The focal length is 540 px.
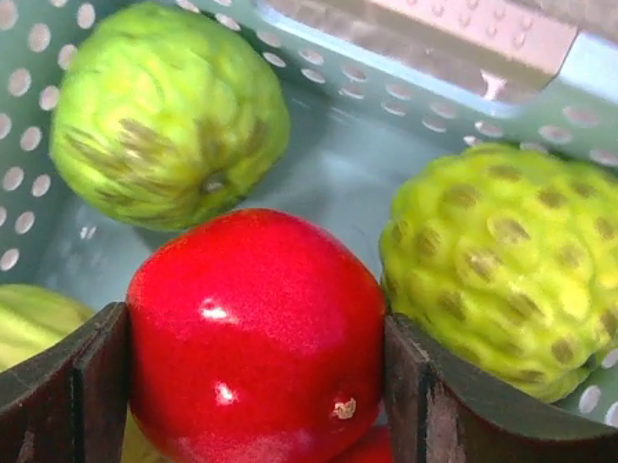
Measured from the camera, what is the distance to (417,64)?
209 mm

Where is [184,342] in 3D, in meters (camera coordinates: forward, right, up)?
(0.114, -0.027, -0.024)

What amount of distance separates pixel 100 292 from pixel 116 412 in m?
0.106

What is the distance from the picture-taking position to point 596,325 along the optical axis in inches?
5.66

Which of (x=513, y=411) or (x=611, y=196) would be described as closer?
(x=513, y=411)

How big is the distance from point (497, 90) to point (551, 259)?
86mm

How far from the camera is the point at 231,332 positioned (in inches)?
4.46

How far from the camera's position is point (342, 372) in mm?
119

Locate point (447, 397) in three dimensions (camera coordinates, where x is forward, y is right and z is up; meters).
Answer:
(0.089, 0.023, -0.027)

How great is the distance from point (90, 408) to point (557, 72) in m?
0.129

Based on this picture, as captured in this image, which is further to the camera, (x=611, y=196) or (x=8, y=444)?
(x=611, y=196)

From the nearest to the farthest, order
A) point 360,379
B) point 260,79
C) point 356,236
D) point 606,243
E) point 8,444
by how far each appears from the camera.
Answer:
1. point 8,444
2. point 360,379
3. point 606,243
4. point 260,79
5. point 356,236

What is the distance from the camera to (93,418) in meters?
0.101

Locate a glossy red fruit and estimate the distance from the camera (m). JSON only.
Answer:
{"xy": [248, 323], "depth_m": 0.114}

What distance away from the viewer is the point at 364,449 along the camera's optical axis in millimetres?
131

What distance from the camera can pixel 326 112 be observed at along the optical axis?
8.19 inches

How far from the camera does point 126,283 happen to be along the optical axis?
21.3cm

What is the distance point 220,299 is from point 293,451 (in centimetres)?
3.7
